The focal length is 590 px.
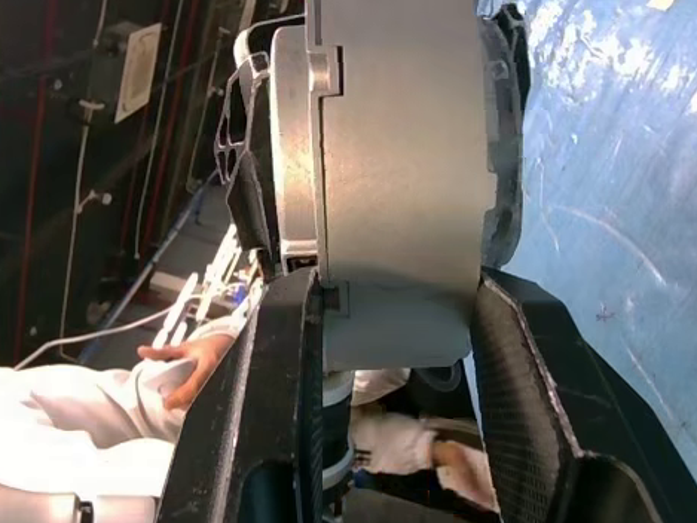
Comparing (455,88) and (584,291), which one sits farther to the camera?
(584,291)

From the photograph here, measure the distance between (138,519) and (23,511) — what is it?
0.06m

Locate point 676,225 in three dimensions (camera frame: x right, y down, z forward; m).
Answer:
(0.132, -0.015, 0.238)

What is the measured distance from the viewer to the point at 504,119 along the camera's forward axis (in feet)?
0.32

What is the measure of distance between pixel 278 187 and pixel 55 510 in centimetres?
31.3

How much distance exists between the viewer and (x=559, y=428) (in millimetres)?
64

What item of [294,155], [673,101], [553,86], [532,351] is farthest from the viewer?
[553,86]

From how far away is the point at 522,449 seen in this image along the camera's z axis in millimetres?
72

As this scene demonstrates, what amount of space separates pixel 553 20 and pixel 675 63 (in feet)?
0.63

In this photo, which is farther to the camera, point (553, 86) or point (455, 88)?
point (553, 86)

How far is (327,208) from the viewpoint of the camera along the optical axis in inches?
3.43

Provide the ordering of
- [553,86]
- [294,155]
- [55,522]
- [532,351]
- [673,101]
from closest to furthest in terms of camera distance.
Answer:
[532,351] < [294,155] < [673,101] < [55,522] < [553,86]

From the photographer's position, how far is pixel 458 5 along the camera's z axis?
3.46 inches

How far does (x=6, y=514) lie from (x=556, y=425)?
342mm

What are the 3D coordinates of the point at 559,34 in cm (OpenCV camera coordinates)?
(15.1, -16.2, 41.6)

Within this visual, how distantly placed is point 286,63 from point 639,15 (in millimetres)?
292

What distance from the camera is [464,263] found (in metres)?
0.09

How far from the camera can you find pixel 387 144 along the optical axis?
8.6 centimetres

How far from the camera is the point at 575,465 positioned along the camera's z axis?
0.203 feet

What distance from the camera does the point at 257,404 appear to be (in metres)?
0.07

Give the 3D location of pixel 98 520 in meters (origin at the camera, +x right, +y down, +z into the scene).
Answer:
(-0.142, 0.147, 0.334)
